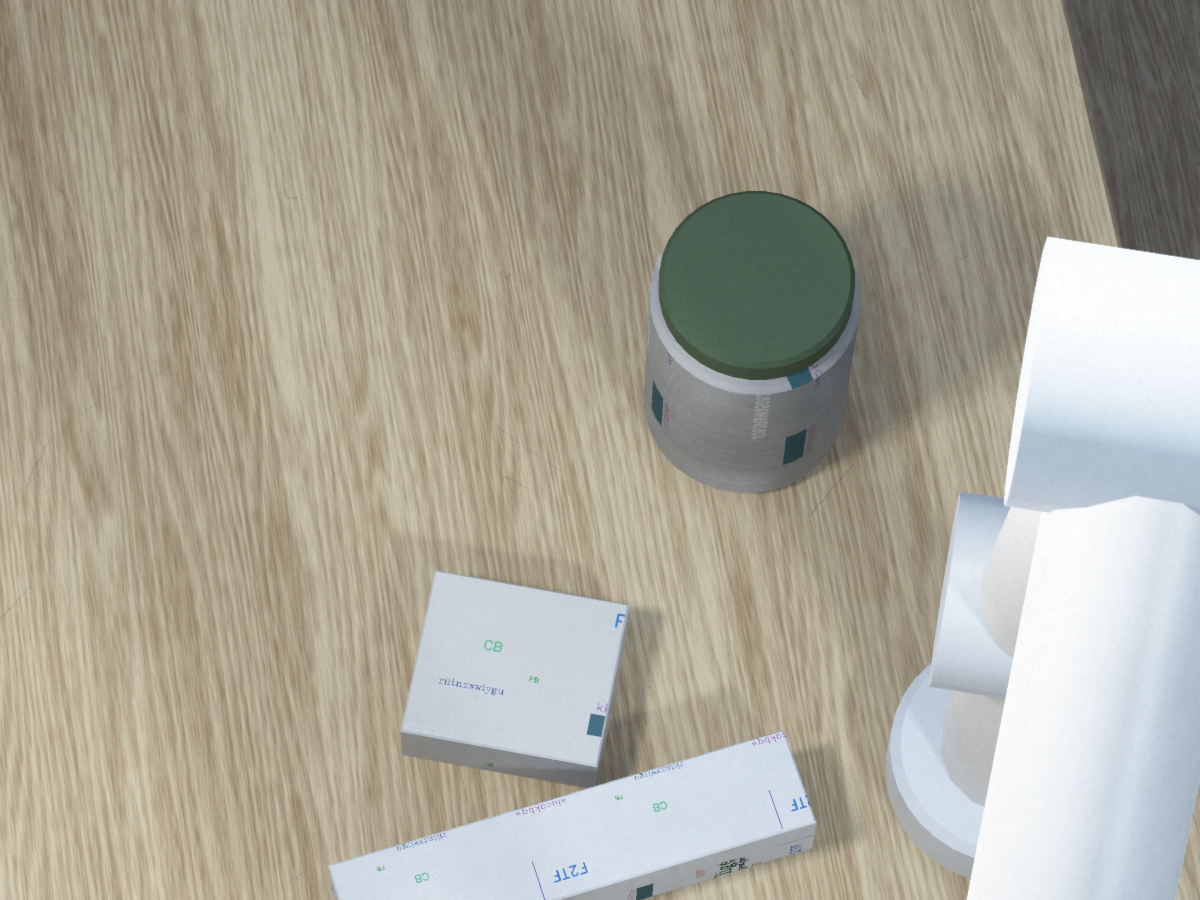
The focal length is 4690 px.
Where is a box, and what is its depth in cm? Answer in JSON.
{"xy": [514, 679], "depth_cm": 191.3}
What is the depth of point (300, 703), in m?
1.940
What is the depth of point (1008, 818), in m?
1.288
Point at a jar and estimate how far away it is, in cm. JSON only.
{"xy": [750, 341], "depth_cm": 186.4}
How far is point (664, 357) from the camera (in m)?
1.894
